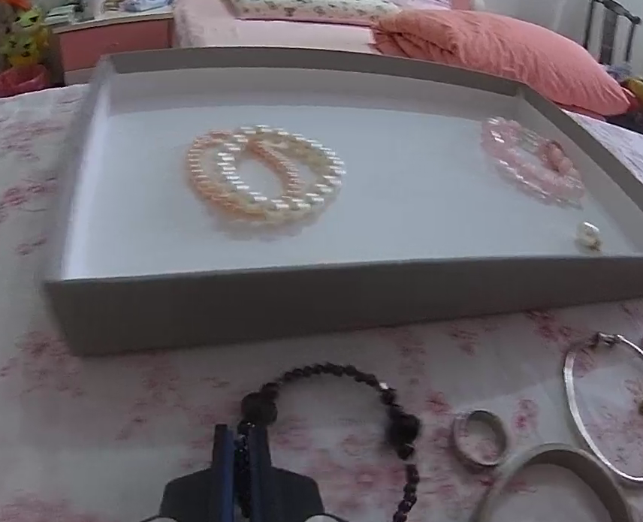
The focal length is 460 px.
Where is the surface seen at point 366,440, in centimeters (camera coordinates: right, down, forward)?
(1.5, 5.3, 13.2)

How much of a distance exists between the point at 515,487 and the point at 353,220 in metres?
0.13

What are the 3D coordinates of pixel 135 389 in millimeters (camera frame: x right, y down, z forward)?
(-57, 39, 129)

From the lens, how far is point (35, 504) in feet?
0.31

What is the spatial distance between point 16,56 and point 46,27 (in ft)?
0.73

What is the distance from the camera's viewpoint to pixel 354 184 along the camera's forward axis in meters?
0.23

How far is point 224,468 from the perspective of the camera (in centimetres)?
8.7

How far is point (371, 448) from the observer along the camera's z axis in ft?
0.43

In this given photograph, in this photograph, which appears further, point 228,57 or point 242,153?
point 228,57

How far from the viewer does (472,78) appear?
33.5 centimetres

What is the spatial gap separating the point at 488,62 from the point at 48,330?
3.941 ft

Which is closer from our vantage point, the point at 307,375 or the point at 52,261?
the point at 52,261

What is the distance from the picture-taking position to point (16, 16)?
4.590 ft

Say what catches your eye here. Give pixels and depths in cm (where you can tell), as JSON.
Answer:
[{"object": "grey tray", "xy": [362, 303], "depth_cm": 14.8}, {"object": "open silver cuff", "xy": [565, 513], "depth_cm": 12.2}, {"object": "small silver ring", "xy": [480, 438]}, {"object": "dark bead bracelet", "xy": [362, 400]}, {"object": "pink bead bracelet", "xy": [535, 160]}, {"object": "thin silver bangle", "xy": [617, 415]}]

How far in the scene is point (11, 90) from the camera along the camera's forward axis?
4.567ft

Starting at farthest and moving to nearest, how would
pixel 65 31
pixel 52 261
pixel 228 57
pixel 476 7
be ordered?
pixel 476 7
pixel 65 31
pixel 228 57
pixel 52 261

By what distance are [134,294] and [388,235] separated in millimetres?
120

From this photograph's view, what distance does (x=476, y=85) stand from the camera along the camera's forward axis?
33.9cm
